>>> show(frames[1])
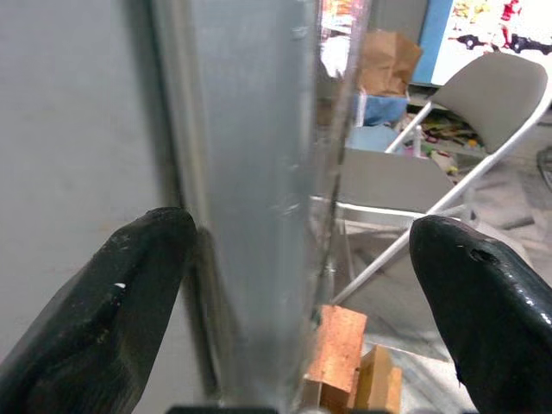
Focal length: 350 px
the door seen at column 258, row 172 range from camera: 10 centimeters.
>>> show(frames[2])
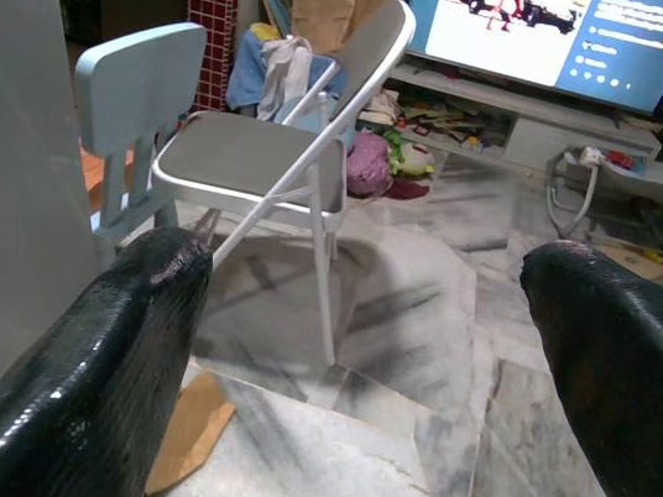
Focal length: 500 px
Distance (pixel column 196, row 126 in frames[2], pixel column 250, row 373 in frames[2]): 54 centimeters.
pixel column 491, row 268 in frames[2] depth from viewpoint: 153 centimeters.
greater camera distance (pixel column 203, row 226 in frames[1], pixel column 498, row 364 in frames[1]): Pixel column 203, row 226 in frames[1].
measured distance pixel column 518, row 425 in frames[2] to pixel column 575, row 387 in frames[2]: 112 centimeters.
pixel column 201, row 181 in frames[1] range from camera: 9 centimeters.
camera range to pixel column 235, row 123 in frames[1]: 9 centimeters.
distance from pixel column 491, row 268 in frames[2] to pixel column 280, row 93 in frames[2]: 92 centimeters.
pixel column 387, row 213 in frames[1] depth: 85 centimeters.
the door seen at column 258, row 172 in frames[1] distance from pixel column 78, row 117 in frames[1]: 5 centimeters.
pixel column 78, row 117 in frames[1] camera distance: 8 centimeters.
